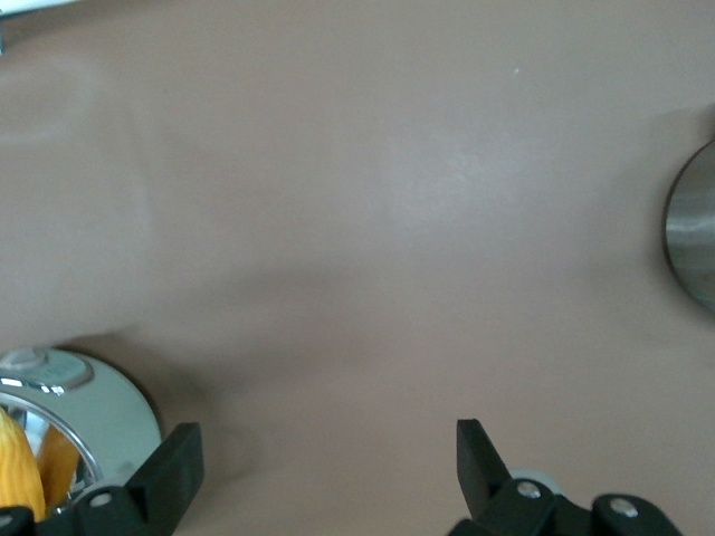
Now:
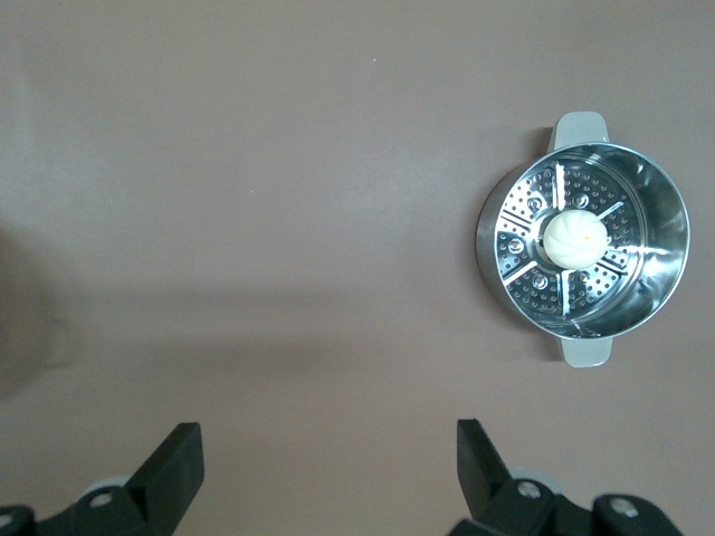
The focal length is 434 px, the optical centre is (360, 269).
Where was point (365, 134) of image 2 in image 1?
[522, 153]
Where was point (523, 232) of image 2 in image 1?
out of view
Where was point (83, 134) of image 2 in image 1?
[215, 223]
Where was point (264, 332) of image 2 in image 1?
[452, 391]
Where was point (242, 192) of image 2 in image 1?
[401, 247]
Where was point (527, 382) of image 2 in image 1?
out of view
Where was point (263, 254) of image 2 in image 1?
[435, 308]
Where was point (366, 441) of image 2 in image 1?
[584, 482]
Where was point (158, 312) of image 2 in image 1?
[333, 395]
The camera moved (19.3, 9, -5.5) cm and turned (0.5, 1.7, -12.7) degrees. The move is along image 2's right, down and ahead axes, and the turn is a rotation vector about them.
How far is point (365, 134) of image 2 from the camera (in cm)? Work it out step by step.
Same point in image 1: (522, 153)
Lens distortion: small
With the camera's turn undone = (522, 153) rotated by (-0.5, -1.7, 12.7) degrees = (528, 195)
Disparity in x = 528 - 365 = 163 px
Pixels from centre = 528 - 360 = 168 px
Depth = (focal length * move right - pixels from centre * move ahead) / disparity = (434 * 19.3 - 168 * (-5.5)) / 163 = (8376.2 - (-924)) / 163 = 9300.2 / 163 = 57.1 cm
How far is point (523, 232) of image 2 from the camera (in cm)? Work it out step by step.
Same point in image 1: out of view, so can't triangulate
Depth ~ 58.3 cm
